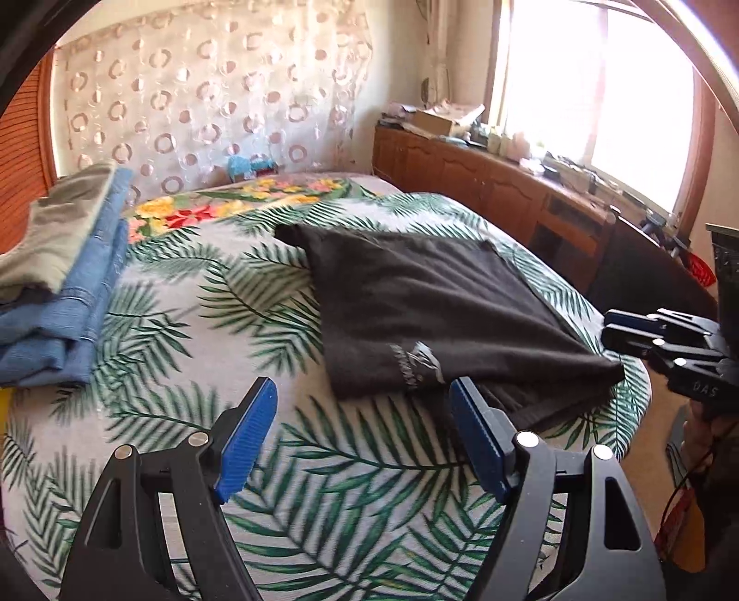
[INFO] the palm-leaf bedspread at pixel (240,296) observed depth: 0.231 m
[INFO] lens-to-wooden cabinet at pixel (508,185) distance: 1.168 m
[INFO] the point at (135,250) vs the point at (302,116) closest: the point at (135,250)
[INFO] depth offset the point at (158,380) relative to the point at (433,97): -1.436 m
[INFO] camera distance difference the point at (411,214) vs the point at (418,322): 0.184 m
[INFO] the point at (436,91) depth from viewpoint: 1.543 m
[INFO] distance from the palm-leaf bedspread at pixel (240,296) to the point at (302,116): 1.912 m
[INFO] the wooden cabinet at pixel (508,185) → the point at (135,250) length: 1.445 m
